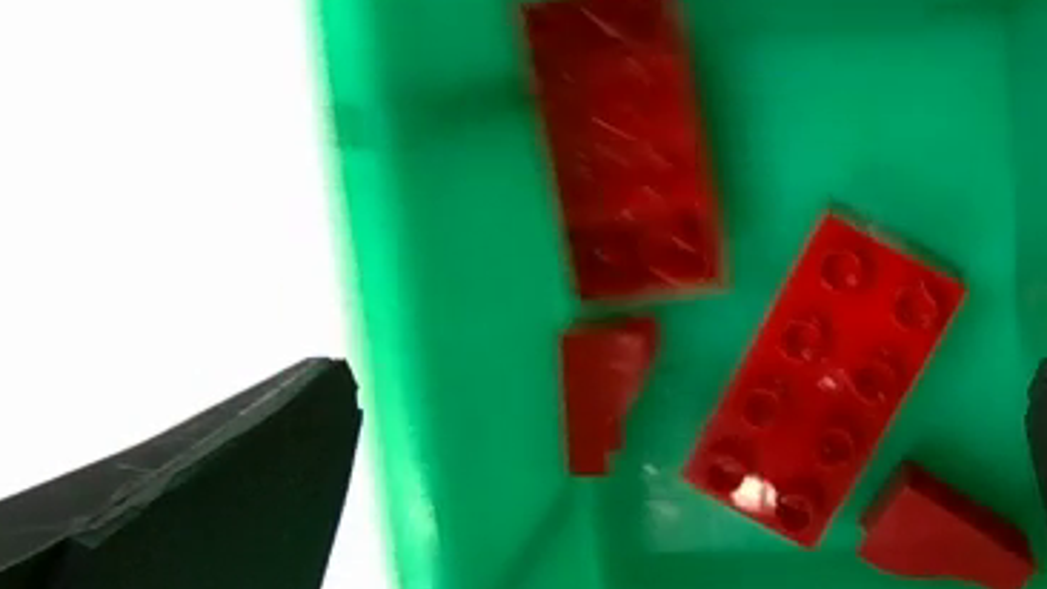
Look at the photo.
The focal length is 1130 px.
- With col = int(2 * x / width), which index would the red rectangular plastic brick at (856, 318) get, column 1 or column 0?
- column 1
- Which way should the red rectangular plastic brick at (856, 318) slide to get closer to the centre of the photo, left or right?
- left
